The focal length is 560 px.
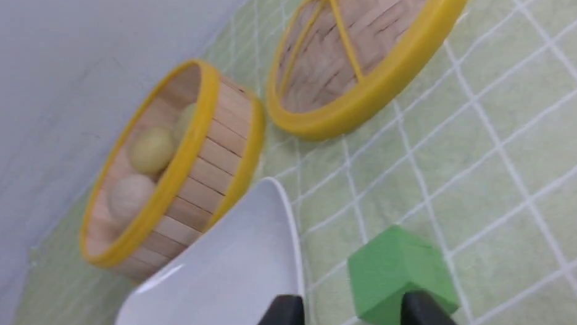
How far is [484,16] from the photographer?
1.148ft

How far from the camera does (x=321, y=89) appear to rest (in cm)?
40.4

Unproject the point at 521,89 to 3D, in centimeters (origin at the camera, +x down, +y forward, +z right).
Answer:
(-3.9, 29.7, 12.5)

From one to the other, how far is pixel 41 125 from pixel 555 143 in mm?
685

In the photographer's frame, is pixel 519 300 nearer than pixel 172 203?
Yes

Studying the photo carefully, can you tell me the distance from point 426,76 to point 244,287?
0.601 feet

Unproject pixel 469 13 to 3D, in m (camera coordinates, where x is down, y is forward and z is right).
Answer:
(-0.096, 0.362, 0.117)

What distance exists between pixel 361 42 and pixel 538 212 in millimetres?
181

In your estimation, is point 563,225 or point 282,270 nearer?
point 563,225

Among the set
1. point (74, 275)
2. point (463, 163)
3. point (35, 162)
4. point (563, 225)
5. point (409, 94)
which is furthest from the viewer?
point (35, 162)

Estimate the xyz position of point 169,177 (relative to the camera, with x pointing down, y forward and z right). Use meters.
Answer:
(0.011, 0.415, -0.087)

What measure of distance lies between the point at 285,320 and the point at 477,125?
24.3 cm

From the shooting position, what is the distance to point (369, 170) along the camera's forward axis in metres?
0.369

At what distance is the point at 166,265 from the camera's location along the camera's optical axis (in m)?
0.438

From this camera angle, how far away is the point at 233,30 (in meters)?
0.695

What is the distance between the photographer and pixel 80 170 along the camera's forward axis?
0.829m

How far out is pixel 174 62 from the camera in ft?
2.452

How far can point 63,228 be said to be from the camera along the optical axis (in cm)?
78.1

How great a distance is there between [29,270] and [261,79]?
50.3cm

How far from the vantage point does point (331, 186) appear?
394 millimetres

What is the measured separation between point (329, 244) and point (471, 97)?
129 mm

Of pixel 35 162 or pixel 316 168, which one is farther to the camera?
pixel 35 162

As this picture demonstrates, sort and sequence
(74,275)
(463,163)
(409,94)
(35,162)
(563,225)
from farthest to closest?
(35,162)
(74,275)
(409,94)
(463,163)
(563,225)
